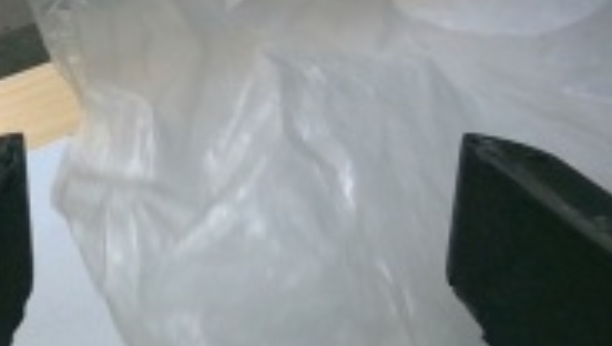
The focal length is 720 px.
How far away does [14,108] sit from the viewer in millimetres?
434

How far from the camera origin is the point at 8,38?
1.597 m

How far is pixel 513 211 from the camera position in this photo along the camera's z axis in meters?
0.094

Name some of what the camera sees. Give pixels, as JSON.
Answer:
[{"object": "plastic bag", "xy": [310, 234]}]

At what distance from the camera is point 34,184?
1.198 ft

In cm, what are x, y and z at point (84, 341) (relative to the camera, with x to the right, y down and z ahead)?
(-9.6, 7.3, 30.5)

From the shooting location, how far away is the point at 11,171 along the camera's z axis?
88mm

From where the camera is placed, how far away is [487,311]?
0.335ft

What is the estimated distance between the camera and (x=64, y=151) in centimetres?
38.2

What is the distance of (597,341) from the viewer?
82mm
